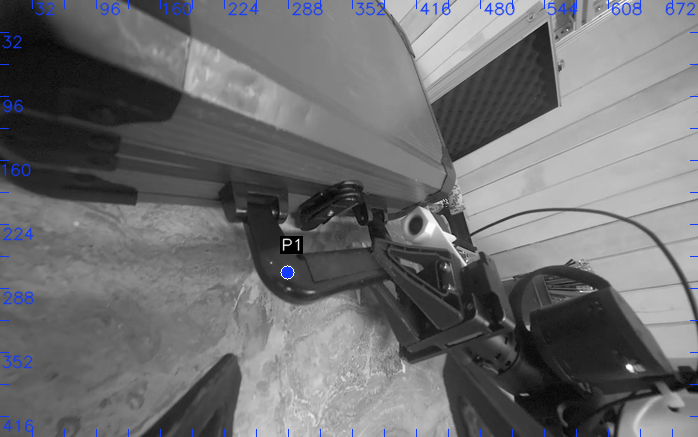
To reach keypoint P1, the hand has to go left.
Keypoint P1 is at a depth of 13 cm.
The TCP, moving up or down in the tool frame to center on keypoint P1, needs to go 1 cm up.
